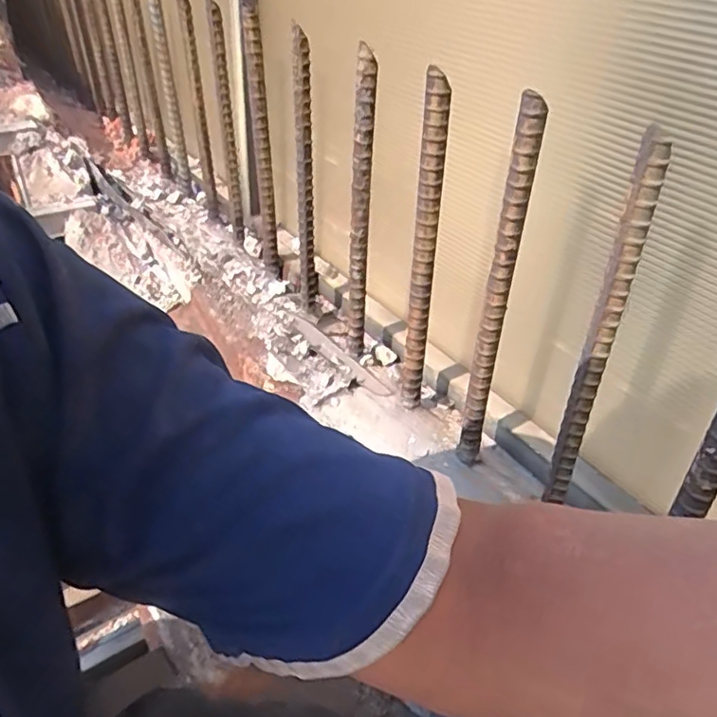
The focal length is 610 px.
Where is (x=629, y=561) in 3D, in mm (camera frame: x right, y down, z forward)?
(92, 69, 206)

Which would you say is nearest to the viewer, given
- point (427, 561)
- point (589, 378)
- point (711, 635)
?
point (711, 635)

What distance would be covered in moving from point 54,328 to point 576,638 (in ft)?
0.653

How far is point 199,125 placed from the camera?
35.60 inches

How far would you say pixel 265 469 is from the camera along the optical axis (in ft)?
0.676

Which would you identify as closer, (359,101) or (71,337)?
(71,337)

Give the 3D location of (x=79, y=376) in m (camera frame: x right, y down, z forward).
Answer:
(-0.088, 0.006, 0.191)

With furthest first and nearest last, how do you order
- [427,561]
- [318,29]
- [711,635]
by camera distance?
1. [318,29]
2. [427,561]
3. [711,635]

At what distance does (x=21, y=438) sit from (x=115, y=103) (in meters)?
1.317

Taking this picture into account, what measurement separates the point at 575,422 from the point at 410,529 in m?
0.287

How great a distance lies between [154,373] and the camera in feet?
0.686

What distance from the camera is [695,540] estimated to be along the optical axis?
20.1 centimetres

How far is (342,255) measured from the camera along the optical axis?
0.858 meters

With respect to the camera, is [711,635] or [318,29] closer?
[711,635]

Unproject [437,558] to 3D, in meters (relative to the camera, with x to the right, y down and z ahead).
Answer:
(0.029, 0.072, 0.219)

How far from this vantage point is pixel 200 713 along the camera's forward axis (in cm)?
40.9

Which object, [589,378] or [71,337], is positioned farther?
[589,378]

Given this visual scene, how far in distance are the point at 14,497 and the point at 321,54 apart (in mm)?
724

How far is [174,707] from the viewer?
0.416 m

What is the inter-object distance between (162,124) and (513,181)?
82.4 cm

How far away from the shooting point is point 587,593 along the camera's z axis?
0.682 feet

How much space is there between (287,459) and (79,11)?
1.439m

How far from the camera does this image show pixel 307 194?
707mm
